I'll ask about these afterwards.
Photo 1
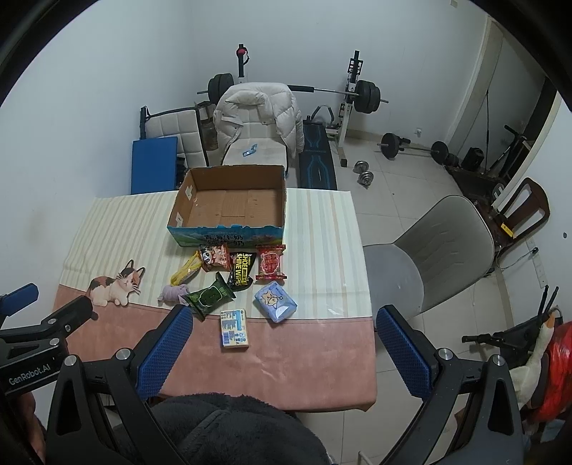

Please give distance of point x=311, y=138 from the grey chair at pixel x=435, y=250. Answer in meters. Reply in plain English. Straight line: 1.460 metres.
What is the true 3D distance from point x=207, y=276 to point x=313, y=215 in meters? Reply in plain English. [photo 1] Somewhere around 0.381 metres.
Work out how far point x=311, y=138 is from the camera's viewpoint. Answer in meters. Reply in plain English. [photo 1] About 1.814 metres from the camera.
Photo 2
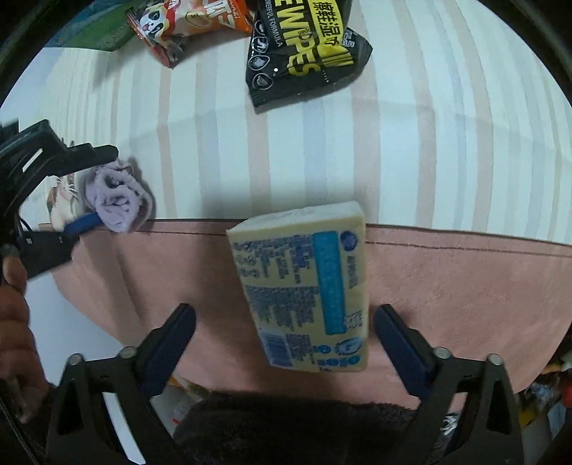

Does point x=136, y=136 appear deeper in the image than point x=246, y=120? yes
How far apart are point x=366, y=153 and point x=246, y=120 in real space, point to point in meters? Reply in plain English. 0.072 metres
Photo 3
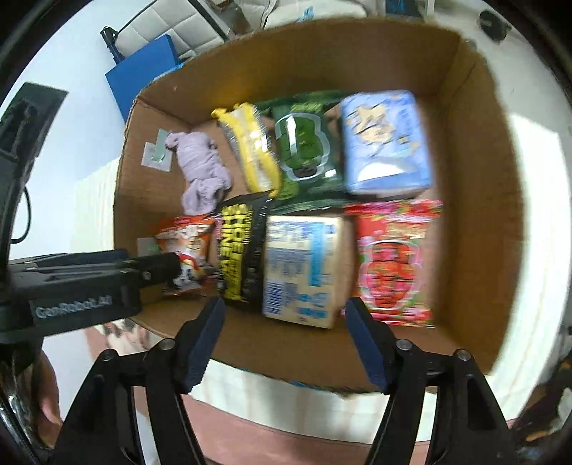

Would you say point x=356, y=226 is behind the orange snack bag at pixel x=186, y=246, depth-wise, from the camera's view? no
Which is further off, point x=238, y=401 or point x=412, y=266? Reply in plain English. Point x=238, y=401 is more distant.
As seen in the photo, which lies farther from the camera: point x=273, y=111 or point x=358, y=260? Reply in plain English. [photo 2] It's point x=273, y=111.
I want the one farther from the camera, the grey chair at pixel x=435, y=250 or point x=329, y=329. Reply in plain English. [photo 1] That would be the grey chair at pixel x=435, y=250.
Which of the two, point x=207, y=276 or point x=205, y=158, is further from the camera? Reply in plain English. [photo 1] Point x=205, y=158 is the more distant one.
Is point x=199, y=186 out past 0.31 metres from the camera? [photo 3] no
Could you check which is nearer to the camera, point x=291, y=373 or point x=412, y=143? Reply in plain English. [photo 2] Going with point x=412, y=143.
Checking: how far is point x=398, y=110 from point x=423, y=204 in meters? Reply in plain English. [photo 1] Best guess: 1.042 metres.
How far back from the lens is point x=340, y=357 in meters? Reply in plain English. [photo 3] About 0.130 metres from the camera.
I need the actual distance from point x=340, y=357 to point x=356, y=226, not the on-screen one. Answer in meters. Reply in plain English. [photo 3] I'd say 0.104 metres.
